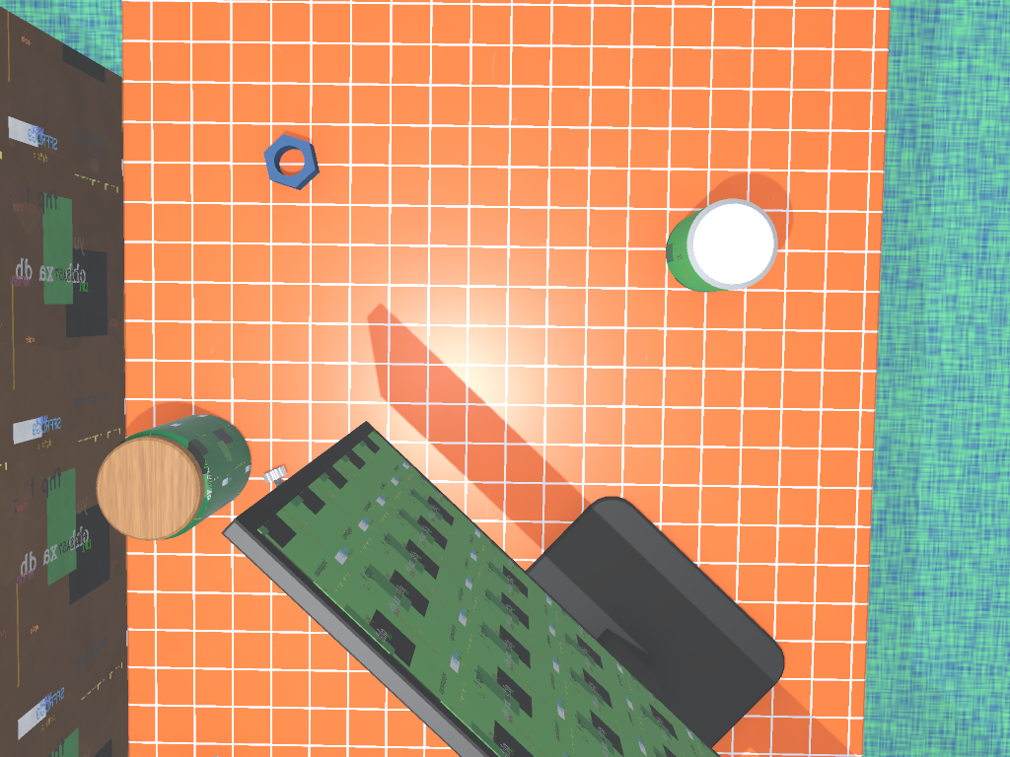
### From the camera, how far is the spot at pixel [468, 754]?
Maybe 41.7 cm.

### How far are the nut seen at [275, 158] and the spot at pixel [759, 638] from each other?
I'd say 56.9 cm.

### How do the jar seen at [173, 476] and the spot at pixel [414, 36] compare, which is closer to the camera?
The jar seen at [173, 476] is nearer.

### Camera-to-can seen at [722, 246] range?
The can seen at [722, 246] sits about 77.7 cm away.

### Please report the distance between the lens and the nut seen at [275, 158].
Its depth is about 88.2 cm.

